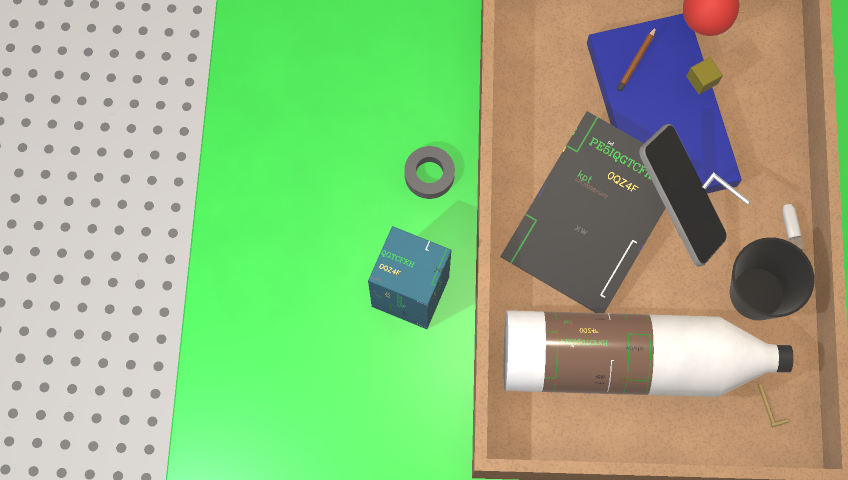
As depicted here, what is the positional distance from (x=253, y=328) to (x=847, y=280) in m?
0.680

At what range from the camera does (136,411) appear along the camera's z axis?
228.5 cm

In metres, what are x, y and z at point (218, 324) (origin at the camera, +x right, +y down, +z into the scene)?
(-0.233, 0.096, 1.627)

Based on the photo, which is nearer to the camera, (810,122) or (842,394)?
(842,394)

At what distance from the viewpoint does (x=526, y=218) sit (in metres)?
1.628

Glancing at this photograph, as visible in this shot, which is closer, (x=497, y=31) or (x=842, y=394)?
(x=842, y=394)

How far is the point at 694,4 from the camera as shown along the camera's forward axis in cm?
165.0

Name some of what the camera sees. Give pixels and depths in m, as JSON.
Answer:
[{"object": "cup", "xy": [771, 279], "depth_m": 1.636}]

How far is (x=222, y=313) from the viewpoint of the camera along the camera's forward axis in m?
1.630

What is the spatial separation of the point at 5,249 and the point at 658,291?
3.927 ft

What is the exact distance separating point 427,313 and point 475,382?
0.301ft

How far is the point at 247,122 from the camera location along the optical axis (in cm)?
169.2

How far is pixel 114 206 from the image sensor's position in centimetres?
237.7

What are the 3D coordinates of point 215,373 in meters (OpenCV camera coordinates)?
(-0.234, 0.150, 1.612)

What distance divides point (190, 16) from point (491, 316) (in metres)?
1.077

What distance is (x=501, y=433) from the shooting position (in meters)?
1.591

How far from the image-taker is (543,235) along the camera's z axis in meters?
1.624
